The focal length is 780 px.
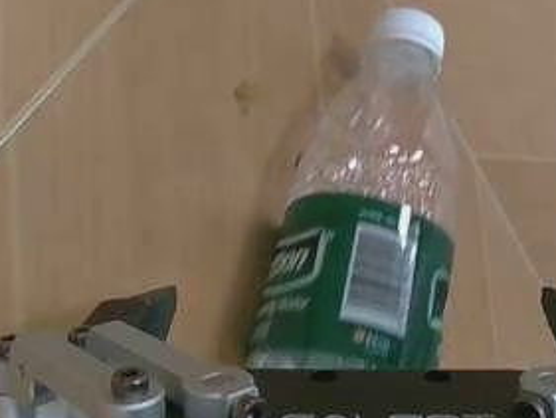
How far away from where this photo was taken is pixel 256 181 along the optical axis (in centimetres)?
28.4

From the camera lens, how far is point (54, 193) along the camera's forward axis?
0.219m

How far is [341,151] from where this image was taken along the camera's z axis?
27.1 centimetres

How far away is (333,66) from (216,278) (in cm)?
11.4

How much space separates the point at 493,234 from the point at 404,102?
0.171m

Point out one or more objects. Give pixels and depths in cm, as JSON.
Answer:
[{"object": "bottle", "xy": [363, 209], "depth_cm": 25.3}]

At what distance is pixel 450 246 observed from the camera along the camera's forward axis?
270 millimetres

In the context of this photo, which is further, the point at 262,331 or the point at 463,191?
the point at 463,191

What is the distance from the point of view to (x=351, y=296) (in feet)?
0.788

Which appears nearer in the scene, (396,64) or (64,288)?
(64,288)

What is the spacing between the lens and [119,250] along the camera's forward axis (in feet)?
0.770

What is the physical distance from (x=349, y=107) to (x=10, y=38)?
0.125 m

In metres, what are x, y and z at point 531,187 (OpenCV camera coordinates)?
(0.161, -0.014, 0.485)

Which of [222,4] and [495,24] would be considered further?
[495,24]

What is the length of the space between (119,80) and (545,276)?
338 mm

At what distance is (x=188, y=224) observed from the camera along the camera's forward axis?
0.843 ft

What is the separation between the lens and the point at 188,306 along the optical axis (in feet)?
0.833

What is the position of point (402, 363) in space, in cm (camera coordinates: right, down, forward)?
(3.9, 4.7, 24.1)
